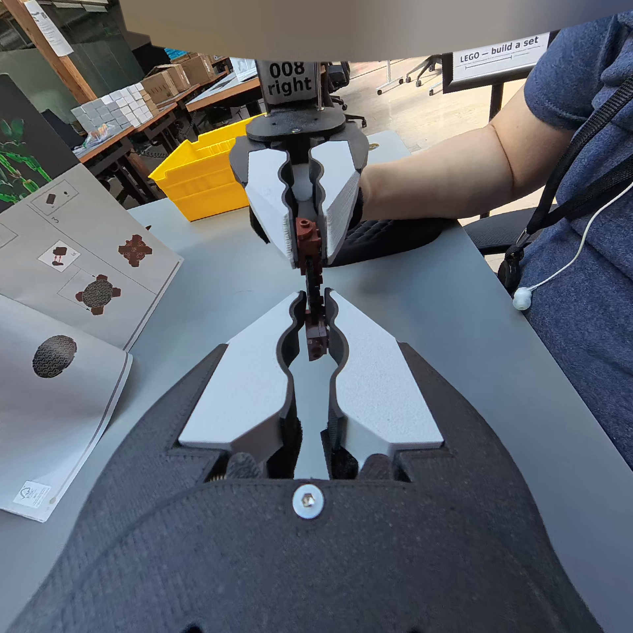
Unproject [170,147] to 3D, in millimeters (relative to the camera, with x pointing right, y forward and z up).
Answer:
(-1816, 3306, 2107)

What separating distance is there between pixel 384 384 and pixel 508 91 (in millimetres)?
3433

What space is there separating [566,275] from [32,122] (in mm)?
564

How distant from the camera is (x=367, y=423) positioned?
0.068 m

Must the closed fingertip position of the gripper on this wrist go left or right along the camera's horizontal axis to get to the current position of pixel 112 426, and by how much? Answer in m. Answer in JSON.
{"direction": "left", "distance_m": 0.209}

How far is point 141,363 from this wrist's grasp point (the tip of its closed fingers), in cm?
28.1

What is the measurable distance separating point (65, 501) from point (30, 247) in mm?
264

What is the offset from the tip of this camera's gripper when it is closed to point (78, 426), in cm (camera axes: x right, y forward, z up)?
(-23.7, 11.2, -12.4)

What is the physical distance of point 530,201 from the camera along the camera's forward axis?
4.187 feet

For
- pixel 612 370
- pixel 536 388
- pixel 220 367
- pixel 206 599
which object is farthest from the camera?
pixel 536 388

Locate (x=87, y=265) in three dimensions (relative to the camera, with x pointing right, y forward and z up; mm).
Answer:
(-289, 336, 65)

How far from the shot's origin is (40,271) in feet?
0.965

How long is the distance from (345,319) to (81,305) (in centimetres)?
35.8

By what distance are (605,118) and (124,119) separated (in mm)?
3468

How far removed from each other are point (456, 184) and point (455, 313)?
162mm

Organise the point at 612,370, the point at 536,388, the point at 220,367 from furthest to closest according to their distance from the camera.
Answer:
the point at 536,388 > the point at 612,370 > the point at 220,367

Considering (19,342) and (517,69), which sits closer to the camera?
(19,342)

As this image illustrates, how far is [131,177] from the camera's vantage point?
298.3cm

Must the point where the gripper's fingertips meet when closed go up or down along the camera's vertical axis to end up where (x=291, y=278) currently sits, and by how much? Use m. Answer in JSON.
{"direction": "up", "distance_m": 0.036}

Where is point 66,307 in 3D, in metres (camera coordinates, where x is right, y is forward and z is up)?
(-0.285, 0.303, 0.011)

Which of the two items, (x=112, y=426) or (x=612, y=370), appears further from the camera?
(x=112, y=426)

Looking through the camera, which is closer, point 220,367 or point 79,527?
point 79,527

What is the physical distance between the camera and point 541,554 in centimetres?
4.7

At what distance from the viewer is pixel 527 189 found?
12.49 inches

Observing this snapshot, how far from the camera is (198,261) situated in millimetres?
447

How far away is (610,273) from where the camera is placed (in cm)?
17.5

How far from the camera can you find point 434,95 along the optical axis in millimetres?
2976
